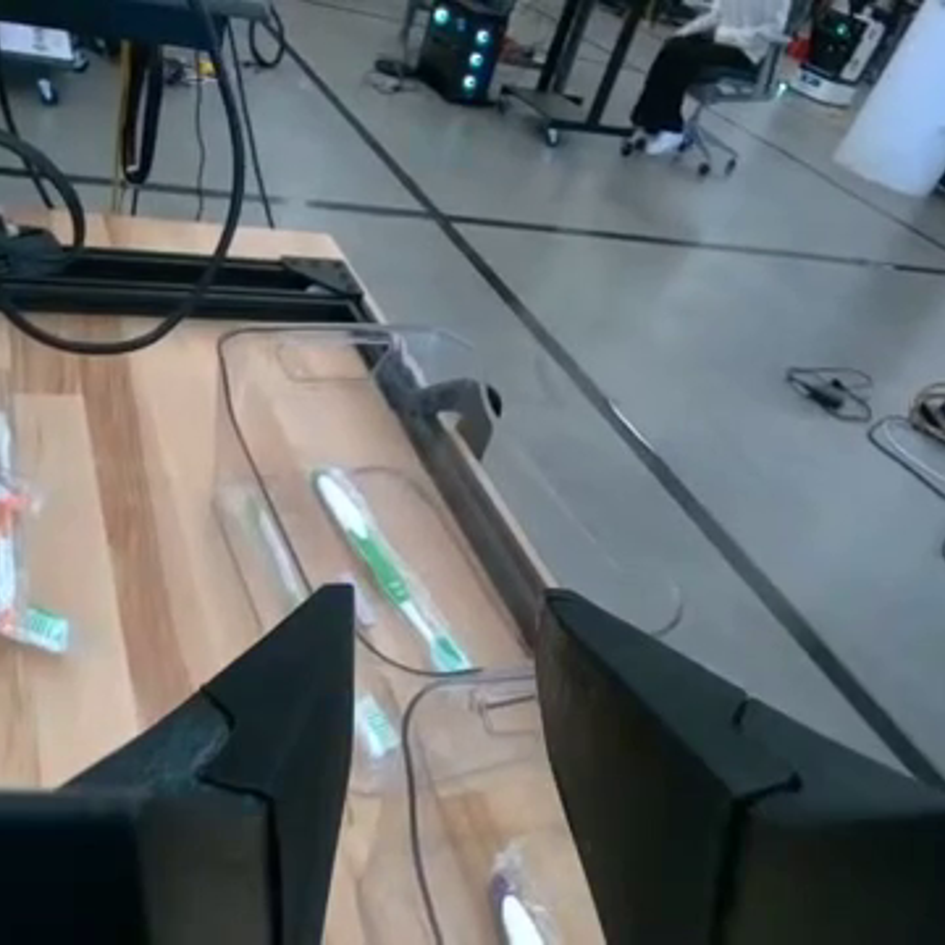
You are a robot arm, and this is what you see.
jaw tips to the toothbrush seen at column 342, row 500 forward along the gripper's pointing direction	0.413m
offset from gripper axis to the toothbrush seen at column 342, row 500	0.027m to the left and 0.152m down
